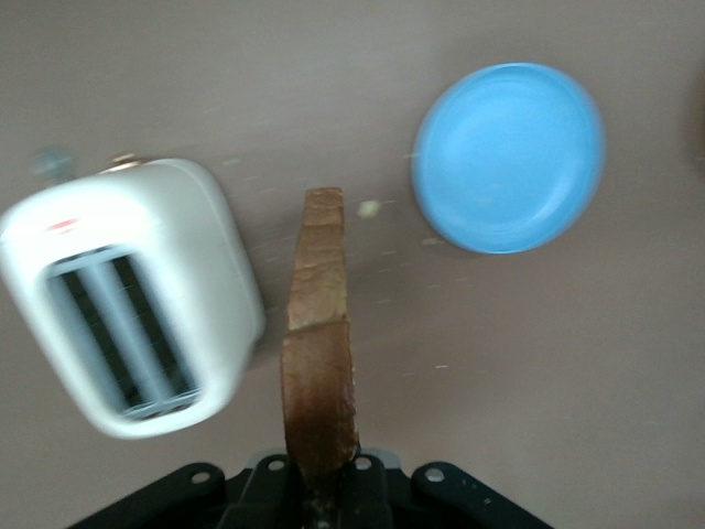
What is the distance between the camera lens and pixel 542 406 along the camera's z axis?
22.76 inches

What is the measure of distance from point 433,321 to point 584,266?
19.7 centimetres

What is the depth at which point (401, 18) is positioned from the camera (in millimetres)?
427

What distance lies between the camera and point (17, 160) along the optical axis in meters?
0.442

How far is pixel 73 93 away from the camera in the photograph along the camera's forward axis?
0.427 meters

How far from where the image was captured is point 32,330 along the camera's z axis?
0.499 m

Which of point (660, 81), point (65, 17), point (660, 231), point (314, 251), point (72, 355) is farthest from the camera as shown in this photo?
point (660, 231)

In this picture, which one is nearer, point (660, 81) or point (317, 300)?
point (317, 300)

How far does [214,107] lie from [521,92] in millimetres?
321

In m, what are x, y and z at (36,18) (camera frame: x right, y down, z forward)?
(-0.306, -0.240, 0.407)

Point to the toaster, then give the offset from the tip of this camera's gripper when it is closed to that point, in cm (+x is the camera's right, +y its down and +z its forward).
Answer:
(208,277), offset (-11.4, -5.5, 19.5)

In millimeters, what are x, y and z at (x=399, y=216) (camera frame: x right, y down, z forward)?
(49, -60, 488)

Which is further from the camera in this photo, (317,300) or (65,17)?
(65,17)

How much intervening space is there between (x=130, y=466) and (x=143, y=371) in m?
0.305

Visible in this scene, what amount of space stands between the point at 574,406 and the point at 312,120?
1.659 feet

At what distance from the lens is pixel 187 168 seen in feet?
1.395

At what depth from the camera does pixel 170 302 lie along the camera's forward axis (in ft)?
1.087

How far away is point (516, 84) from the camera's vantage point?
0.440 meters
